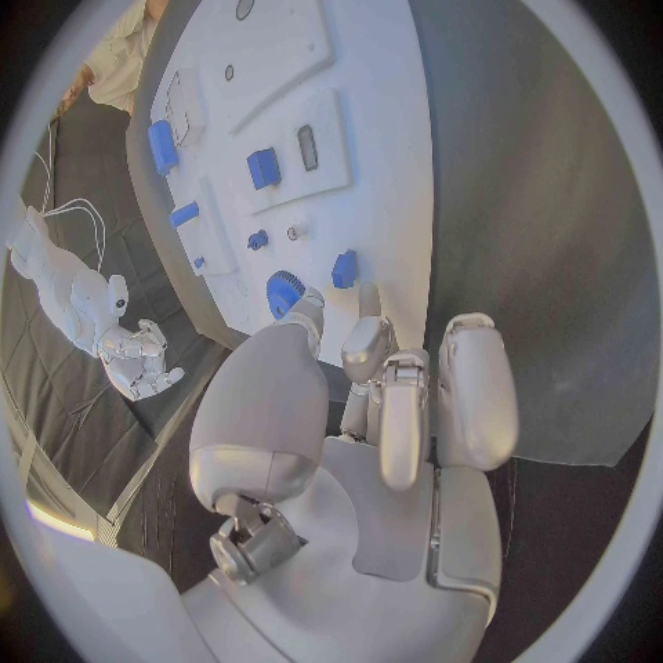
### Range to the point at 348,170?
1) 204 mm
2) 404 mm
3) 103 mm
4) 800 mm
3)

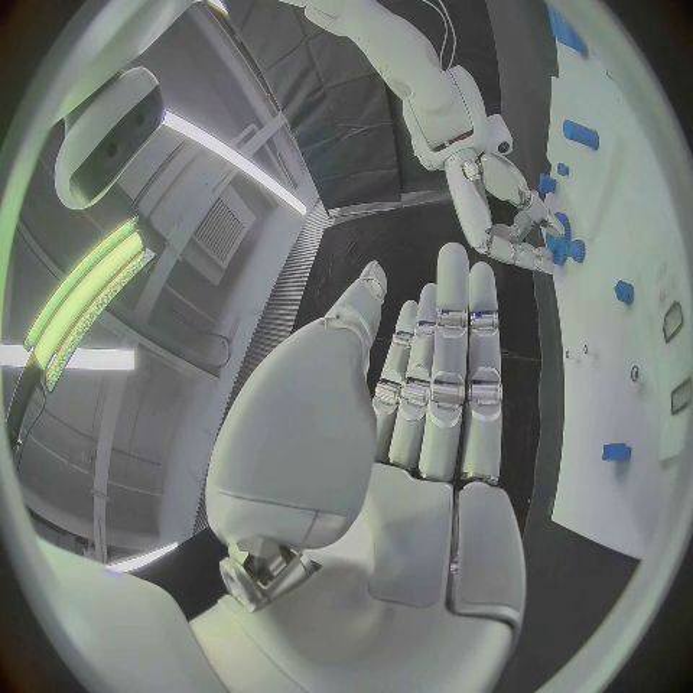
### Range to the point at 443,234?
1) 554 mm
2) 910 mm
2)

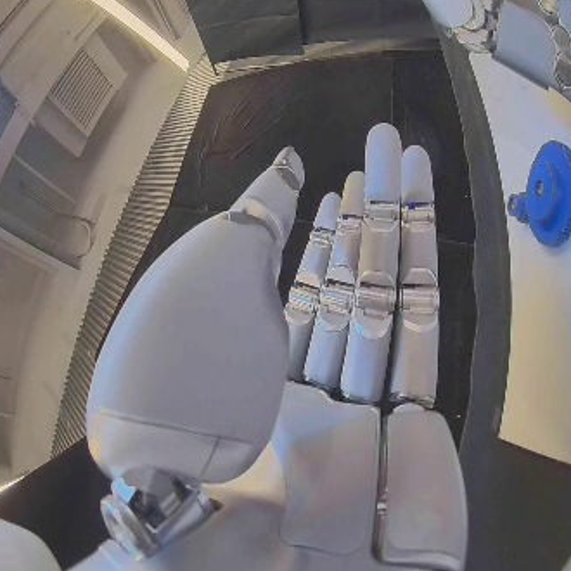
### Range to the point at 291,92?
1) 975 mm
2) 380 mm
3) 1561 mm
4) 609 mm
1)

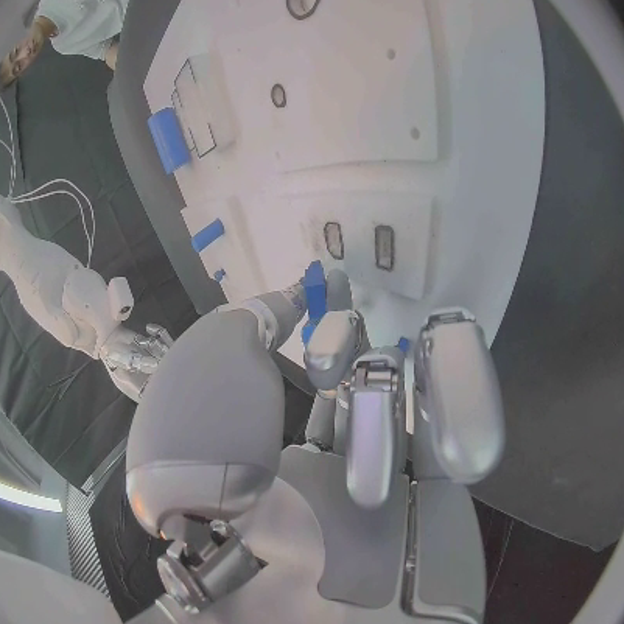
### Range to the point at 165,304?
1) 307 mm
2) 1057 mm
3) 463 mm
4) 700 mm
2)

